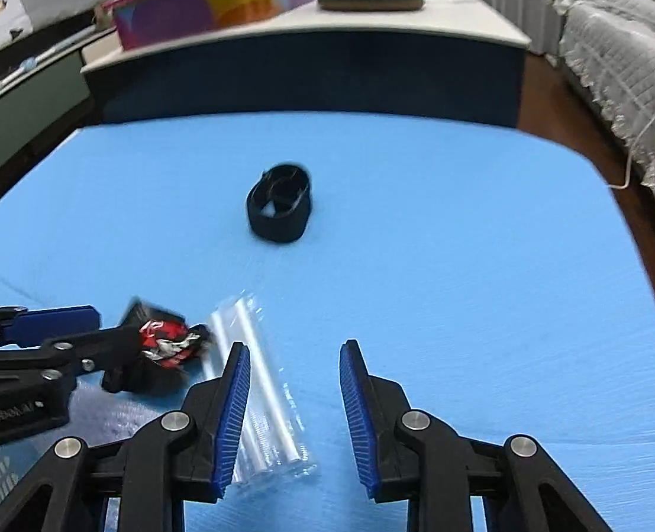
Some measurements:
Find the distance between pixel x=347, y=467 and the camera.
14.5 centimeters
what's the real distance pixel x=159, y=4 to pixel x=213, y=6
8.1 centimeters
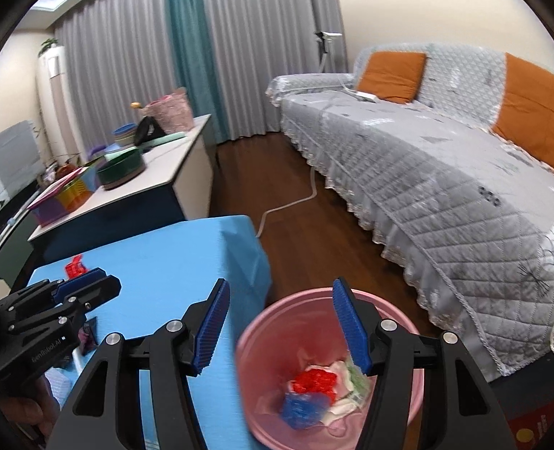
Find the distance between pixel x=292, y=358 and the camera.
37.6 centimeters
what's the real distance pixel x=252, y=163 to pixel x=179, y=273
132.5 centimeters
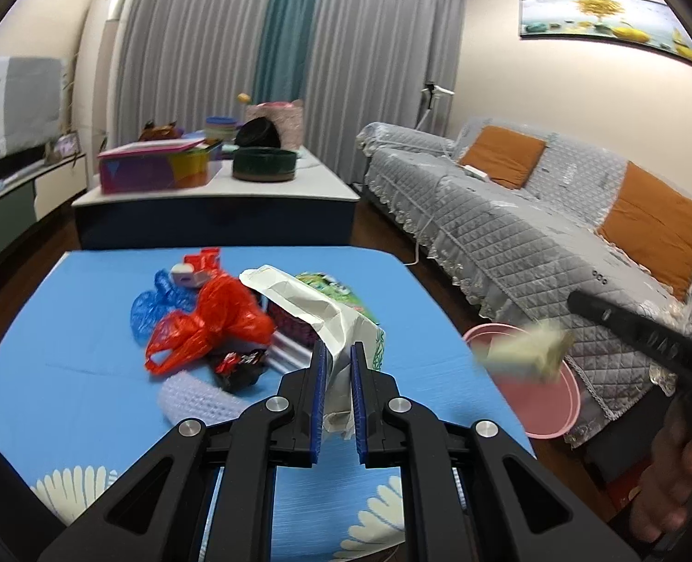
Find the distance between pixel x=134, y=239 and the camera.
42.6 centimeters
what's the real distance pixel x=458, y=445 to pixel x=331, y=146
241.9 centimeters
